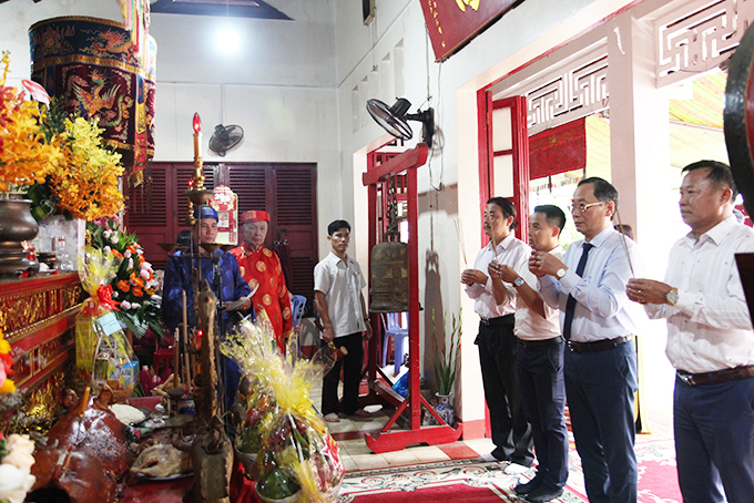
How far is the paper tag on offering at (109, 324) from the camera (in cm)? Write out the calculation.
Edge pixels: (104, 314), (113, 333)
True size ≈ 6.9 cm
Size in the image = √((113 − 104)² + (333 − 314)²) = 21 px
Focal length ≈ 550 px
Depth = focal length × true size ÷ size in the image = 550 × 6.9 ÷ 21 = 180.7 cm
